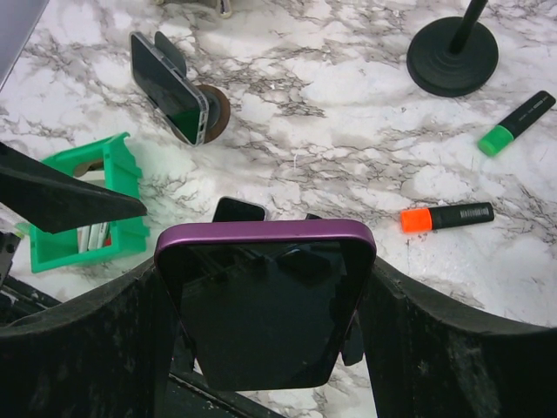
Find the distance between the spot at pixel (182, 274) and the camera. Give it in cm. The spot at pixel (182, 274) sits about 11.2cm away.
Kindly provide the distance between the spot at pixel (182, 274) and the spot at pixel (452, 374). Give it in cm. About 8.2cm, straight-line.
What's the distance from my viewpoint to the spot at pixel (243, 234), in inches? About 4.0in.
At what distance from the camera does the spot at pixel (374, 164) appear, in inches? Looks like 17.6in.
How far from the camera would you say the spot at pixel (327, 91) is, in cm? Close to 47.9cm.
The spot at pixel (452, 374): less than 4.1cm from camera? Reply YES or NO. NO.
